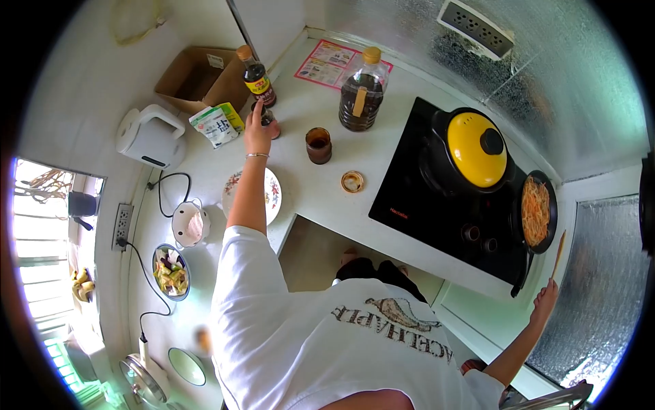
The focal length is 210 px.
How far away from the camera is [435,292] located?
124.5 centimetres

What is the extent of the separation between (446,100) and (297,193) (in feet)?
1.929

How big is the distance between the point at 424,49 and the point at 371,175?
0.447 meters

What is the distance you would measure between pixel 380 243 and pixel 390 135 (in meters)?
0.302

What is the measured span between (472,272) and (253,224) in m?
0.630

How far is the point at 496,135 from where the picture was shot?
0.328 m

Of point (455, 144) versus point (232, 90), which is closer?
point (455, 144)

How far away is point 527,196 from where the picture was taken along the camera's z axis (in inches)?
18.26

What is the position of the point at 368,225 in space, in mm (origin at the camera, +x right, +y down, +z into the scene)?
(81, 54, 543)

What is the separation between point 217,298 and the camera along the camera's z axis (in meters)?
0.219

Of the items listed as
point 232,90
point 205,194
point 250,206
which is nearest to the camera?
point 250,206

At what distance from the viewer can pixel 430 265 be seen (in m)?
0.536

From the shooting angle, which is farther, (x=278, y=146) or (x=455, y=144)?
(x=278, y=146)

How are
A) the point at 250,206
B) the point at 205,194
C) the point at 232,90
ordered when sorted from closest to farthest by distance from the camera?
the point at 250,206, the point at 232,90, the point at 205,194

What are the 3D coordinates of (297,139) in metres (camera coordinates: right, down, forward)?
(-0.111, -0.182, 0.561)

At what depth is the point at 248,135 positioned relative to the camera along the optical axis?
41.6 cm

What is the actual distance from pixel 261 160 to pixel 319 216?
210mm

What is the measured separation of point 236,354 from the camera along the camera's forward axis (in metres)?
0.150

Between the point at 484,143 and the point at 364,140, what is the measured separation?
0.322 meters

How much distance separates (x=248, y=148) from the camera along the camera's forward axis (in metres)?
0.431

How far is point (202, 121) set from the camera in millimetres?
447

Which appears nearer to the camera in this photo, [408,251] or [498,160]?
[498,160]

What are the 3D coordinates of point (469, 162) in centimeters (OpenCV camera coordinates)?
(29.0, -9.4, 38.9)
